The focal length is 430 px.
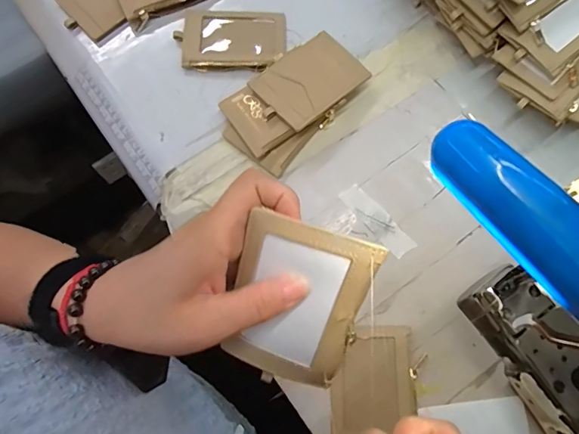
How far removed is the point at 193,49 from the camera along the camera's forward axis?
18.53 inches

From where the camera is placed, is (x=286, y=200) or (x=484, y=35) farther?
(x=484, y=35)

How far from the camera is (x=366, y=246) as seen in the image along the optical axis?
0.740 feet

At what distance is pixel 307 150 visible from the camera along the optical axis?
451 millimetres

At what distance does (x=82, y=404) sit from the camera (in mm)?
262

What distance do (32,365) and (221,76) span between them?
328mm

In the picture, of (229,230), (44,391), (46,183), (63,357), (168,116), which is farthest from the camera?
(46,183)

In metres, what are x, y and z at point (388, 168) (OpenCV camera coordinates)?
(0.103, -0.050, 0.448)

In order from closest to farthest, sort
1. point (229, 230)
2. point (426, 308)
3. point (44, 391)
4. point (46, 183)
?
point (229, 230)
point (44, 391)
point (426, 308)
point (46, 183)

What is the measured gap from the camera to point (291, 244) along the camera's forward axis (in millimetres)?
234

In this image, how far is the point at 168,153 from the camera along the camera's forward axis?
1.478ft

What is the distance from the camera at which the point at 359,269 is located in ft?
0.76

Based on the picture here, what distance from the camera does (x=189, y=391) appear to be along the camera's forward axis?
0.40 m

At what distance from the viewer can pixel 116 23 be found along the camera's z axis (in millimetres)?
475

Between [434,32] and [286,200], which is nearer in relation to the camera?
[286,200]

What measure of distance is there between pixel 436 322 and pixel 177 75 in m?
0.37

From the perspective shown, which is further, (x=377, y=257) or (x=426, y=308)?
(x=426, y=308)

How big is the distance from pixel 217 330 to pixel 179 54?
1.159 feet

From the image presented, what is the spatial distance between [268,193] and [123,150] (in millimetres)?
295

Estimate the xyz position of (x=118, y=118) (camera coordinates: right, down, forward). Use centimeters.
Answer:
(-18.4, -10.6, 46.6)

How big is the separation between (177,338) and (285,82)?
0.977 ft

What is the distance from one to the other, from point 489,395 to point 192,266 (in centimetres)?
32.0

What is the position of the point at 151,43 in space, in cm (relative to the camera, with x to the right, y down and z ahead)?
(-15.1, -19.0, 47.6)
